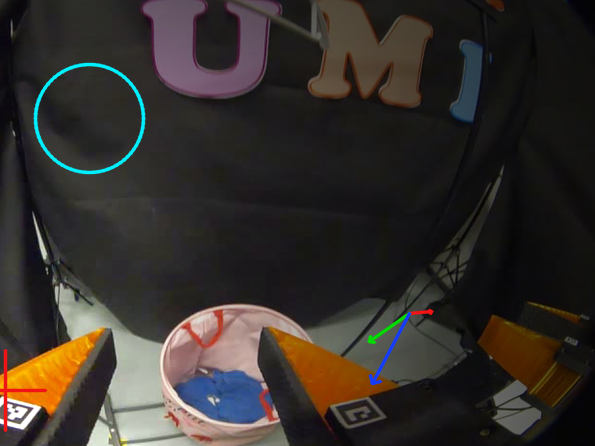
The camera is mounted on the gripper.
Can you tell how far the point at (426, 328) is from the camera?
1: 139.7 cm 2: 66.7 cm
1

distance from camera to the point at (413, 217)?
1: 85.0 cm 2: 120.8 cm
1

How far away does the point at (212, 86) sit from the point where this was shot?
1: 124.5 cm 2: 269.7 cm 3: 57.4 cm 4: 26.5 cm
3

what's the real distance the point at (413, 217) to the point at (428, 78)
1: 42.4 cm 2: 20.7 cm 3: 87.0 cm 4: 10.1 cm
1

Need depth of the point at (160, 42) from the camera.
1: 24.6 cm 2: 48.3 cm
2

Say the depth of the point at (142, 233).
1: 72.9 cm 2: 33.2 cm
1

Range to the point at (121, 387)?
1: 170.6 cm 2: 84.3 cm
2

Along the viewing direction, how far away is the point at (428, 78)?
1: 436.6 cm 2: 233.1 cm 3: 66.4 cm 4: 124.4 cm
3

